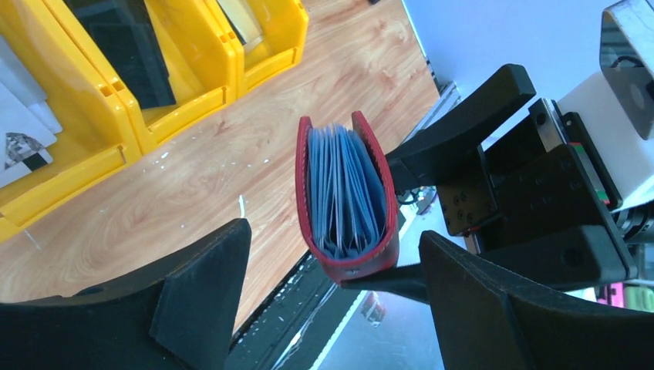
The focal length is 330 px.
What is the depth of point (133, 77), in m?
0.33
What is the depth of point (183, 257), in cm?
10.1
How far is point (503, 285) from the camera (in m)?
0.08
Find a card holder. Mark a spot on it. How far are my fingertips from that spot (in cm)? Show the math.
Where the fingertips would meet: pixel (331, 230), depth ≈ 14.9 cm
Card holder: pixel (344, 181), depth ≈ 13.3 cm
Forward = object depth - fingertip depth = 13.3 - 14.9 = -1.6 cm
Right of the fingertips ≈ 0.5 cm
Down from the fingertips ≈ -2.1 cm
Distance = sqrt(forward^2 + right^2 + down^2) = sqrt((-1.6)^2 + 0.5^2 + (-2.1)^2) = 2.7 cm
